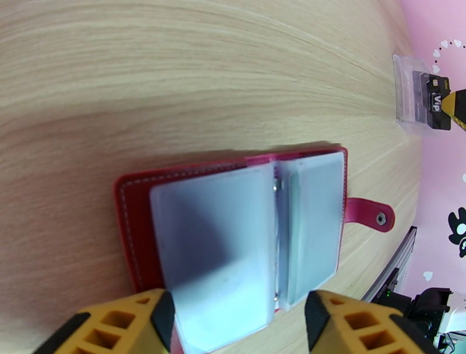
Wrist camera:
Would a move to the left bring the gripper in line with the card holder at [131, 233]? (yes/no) Yes
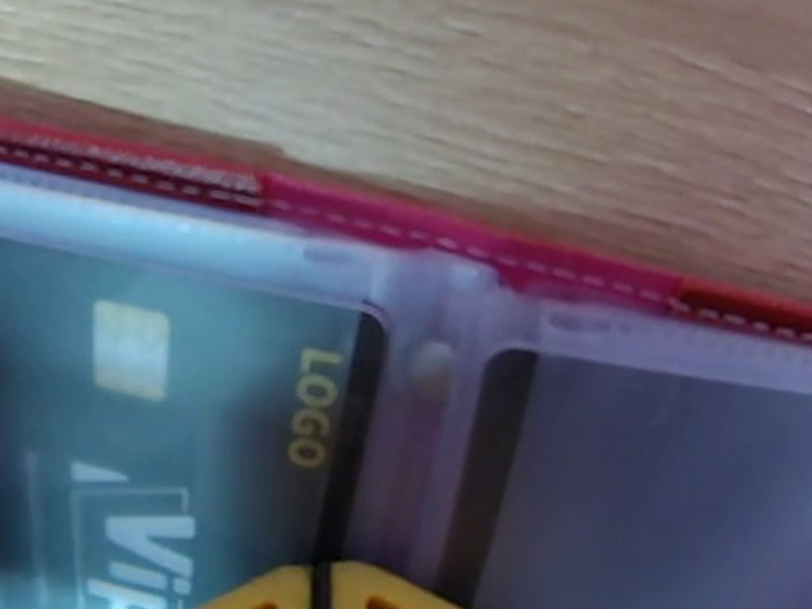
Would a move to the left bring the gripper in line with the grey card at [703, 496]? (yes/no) No
